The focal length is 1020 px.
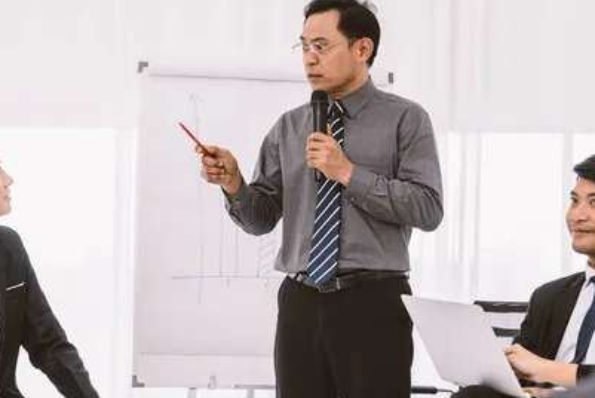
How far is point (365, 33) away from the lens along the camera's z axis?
2.74m

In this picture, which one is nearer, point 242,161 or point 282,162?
point 282,162

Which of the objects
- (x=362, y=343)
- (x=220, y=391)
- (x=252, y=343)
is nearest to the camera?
(x=362, y=343)

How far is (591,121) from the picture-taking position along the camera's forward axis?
15.5ft

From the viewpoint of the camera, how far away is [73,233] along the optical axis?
489 cm

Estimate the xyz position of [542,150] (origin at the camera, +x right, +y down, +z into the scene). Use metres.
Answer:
(1.14, -0.22, 4.75)

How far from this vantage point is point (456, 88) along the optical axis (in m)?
4.78

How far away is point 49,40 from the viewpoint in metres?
4.94

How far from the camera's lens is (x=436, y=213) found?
8.50 ft

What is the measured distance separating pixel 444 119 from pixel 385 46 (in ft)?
1.44

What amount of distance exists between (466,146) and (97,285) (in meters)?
1.85

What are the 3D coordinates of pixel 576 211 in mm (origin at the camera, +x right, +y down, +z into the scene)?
(671, 30, 2450)

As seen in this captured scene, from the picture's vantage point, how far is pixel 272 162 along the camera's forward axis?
2859 millimetres

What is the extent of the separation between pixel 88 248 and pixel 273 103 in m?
1.56

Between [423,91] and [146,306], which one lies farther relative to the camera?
[423,91]

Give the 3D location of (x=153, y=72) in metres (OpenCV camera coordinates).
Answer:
(-0.52, -0.46, 3.71)

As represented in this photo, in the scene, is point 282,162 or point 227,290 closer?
point 282,162

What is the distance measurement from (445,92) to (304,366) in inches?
95.9

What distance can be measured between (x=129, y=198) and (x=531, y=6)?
6.82 feet

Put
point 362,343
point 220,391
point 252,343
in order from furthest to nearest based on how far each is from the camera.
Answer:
point 220,391 > point 252,343 > point 362,343

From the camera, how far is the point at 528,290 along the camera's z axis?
4.76 metres

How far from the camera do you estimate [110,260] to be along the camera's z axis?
4.87m

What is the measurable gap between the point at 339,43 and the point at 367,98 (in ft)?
0.54
